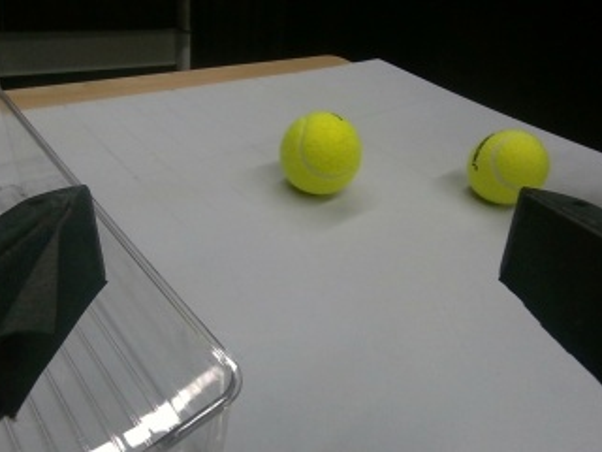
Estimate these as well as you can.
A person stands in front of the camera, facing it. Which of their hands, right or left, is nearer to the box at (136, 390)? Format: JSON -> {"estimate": "right"}
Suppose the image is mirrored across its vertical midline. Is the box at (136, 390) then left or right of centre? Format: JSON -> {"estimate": "right"}
